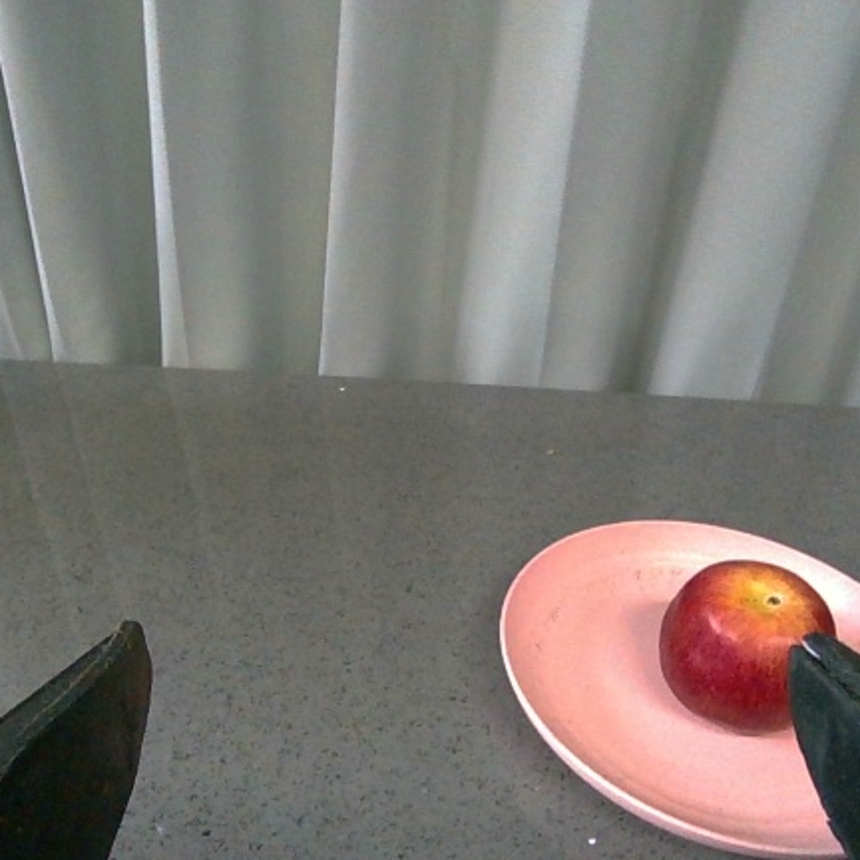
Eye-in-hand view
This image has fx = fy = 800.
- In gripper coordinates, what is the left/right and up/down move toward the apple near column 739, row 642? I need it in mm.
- Right by 150 millimeters; down by 169 millimeters.
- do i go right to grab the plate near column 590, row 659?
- Yes.
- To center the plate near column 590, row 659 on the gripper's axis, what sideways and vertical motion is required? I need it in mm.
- Right by 99 millimeters; down by 222 millimeters.
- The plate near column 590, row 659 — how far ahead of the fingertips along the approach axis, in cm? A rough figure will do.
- 24 centimeters.
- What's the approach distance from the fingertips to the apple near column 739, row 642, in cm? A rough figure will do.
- 20 centimeters.
